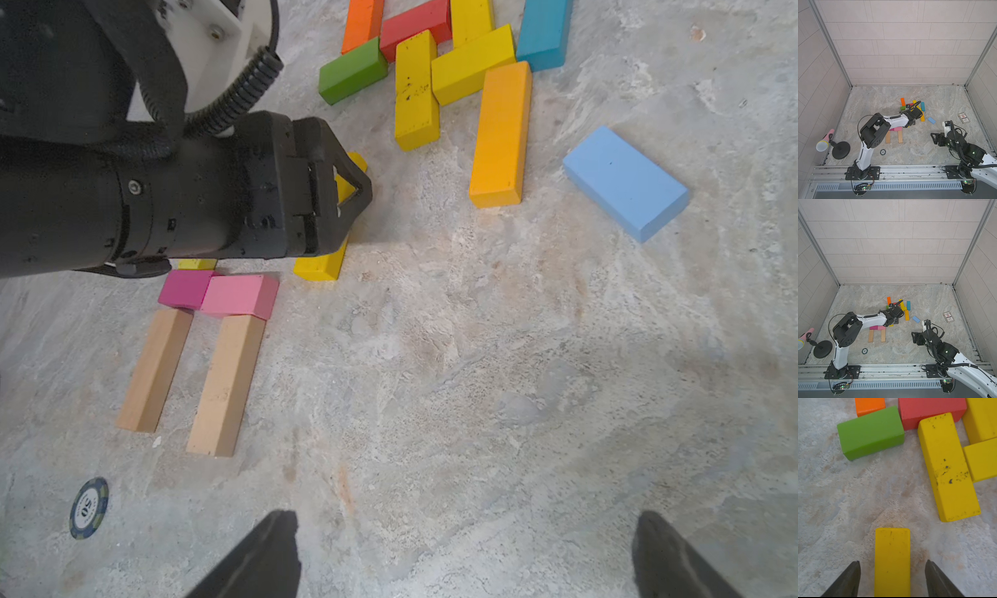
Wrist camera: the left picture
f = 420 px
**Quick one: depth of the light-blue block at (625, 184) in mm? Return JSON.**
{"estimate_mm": 214}

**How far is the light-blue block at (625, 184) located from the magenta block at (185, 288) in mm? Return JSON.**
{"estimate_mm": 341}

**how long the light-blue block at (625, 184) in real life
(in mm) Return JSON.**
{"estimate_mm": 62}

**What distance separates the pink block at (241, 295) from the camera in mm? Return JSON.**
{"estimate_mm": 313}

